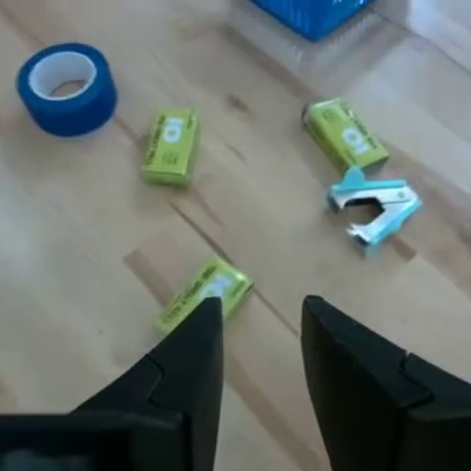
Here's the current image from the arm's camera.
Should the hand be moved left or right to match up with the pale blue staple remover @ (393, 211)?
right
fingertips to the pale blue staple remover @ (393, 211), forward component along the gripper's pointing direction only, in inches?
6.0
